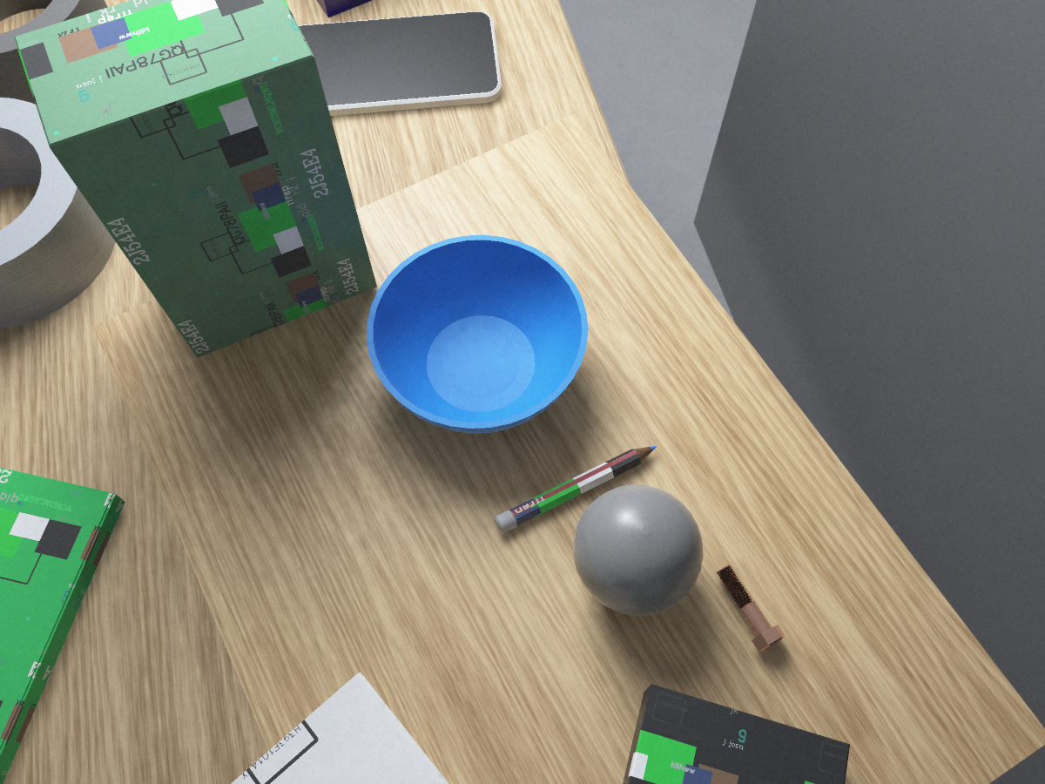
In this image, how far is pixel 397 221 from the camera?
508mm

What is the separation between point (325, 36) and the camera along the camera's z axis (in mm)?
558

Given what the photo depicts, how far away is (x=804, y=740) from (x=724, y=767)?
35 millimetres

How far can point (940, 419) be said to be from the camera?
2.942 ft

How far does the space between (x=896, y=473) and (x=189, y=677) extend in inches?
32.66

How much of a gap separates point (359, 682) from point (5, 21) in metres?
0.48

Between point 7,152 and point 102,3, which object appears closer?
point 7,152

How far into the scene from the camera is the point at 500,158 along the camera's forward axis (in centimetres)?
52.7

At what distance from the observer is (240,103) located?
345 millimetres

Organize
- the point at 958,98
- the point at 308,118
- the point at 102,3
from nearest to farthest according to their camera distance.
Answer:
the point at 308,118 → the point at 102,3 → the point at 958,98

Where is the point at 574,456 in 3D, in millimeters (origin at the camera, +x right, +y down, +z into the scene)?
(26, 32, 448)

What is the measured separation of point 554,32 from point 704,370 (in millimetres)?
250

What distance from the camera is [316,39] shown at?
1.827 ft

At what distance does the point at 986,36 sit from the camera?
0.71 metres

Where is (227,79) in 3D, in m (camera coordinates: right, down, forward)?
(-0.109, -0.116, 0.336)

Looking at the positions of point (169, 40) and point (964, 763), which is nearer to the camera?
point (169, 40)

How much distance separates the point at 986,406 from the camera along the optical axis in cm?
81.9
